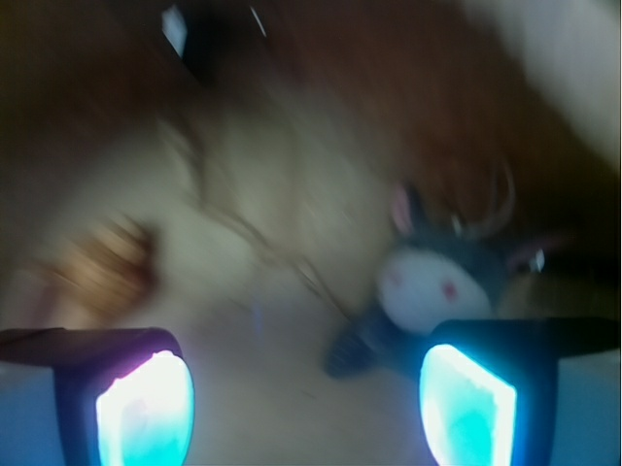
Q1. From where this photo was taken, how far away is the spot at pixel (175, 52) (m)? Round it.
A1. Approximately 0.13m

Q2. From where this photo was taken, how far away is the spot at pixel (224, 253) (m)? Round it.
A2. Approximately 0.14m

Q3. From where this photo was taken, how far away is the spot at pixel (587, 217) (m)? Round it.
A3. Approximately 0.09m

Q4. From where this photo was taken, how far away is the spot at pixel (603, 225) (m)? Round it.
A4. Approximately 0.09m

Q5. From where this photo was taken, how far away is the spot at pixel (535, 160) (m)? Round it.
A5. Approximately 0.10m

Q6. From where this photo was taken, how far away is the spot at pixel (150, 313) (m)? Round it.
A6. Approximately 0.13m

